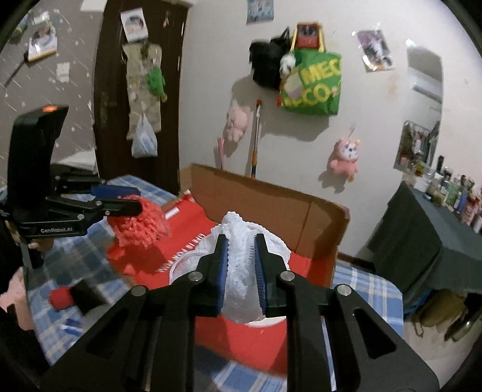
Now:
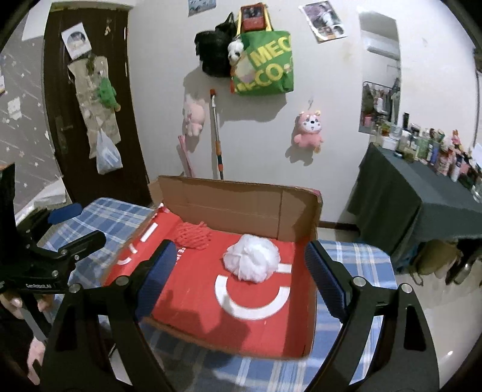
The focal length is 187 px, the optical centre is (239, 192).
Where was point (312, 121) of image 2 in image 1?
[351, 149]
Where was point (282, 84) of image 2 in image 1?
[327, 107]
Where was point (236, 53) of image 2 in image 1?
[288, 67]
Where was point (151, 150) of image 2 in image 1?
[188, 147]
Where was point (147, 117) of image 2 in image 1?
[191, 114]
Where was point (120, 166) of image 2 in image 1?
[155, 154]
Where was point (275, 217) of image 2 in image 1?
[298, 228]
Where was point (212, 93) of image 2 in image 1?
[259, 102]
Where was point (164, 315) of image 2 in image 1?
hidden
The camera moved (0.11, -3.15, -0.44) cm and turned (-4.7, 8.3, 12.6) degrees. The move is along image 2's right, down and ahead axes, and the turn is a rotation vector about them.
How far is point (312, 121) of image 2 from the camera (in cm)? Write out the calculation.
Match in image 1: (351, 149)
Lens distortion: too large to triangulate
Depth ≈ 96.2 cm
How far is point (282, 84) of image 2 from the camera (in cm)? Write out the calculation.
Match in image 1: (327, 107)
Lens distortion: too large to triangulate
Depth ≈ 82.8 cm
